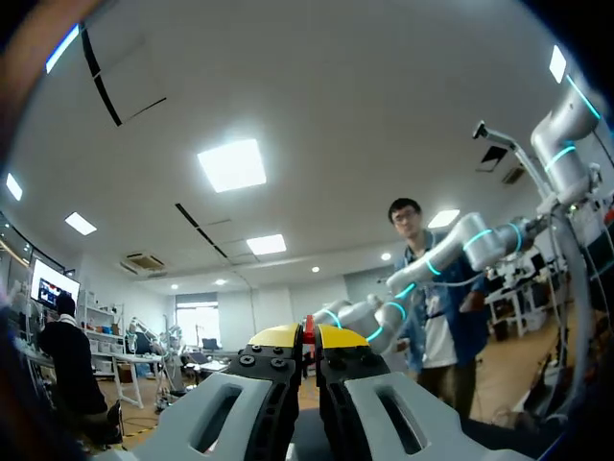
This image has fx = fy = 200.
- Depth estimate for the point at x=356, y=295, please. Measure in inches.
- About 206.8 inches.
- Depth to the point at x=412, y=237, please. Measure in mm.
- The point at x=412, y=237 sits about 994 millimeters away.
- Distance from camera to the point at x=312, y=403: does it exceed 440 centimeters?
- no
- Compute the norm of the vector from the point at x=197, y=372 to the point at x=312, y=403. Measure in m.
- roughly 1.699 meters
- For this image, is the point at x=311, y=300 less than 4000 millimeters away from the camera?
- no
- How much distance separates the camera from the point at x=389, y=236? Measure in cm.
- Roughly 419.6 centimeters from the viewpoint.
